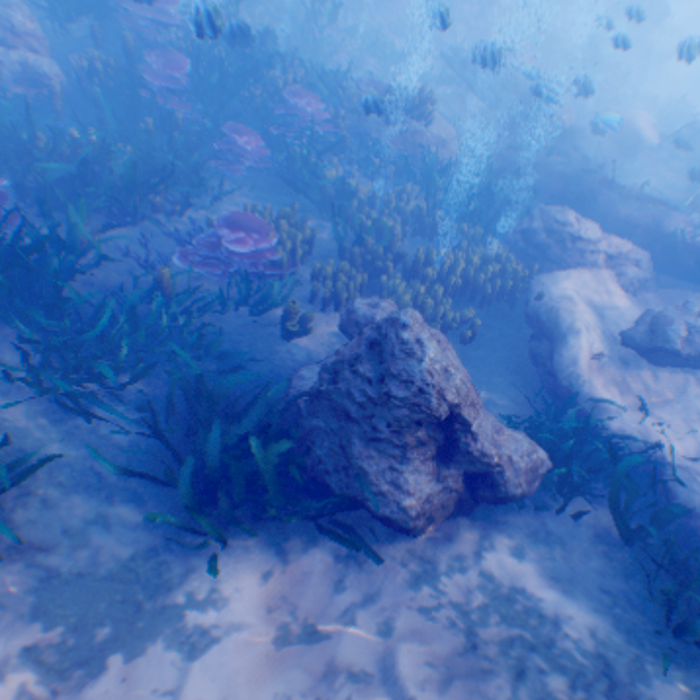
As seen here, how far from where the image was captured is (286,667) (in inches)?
204

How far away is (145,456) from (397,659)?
11.6ft

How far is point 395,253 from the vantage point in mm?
11384

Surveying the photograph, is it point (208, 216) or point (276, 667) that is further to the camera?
point (208, 216)

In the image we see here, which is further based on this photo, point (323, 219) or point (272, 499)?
point (323, 219)

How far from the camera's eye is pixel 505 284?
11260 mm

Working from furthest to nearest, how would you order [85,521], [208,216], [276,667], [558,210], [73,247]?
1. [558,210]
2. [208,216]
3. [73,247]
4. [85,521]
5. [276,667]

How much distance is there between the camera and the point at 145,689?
506 cm

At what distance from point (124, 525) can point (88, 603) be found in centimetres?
88

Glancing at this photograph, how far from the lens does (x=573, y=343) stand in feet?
30.6

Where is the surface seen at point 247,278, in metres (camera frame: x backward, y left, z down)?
(-9.42, 1.39, -1.00)

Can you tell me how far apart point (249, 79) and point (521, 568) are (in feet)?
42.2

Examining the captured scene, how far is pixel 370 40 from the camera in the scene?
79.1 feet

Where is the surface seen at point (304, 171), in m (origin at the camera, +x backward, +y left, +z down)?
(-12.35, 0.76, -3.35)

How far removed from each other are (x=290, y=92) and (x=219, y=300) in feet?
21.7

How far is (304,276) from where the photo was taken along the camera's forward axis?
10.7 meters

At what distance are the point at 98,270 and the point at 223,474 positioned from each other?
4.39 m

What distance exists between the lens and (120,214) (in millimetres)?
10662

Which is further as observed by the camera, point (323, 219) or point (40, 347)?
point (323, 219)

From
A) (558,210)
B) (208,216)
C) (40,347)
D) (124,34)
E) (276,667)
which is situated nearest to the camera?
(276,667)

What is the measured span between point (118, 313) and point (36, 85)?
271 inches

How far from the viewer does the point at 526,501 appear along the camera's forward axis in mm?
7305

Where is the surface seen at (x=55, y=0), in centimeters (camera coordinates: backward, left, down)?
(-1494, 603, -734)
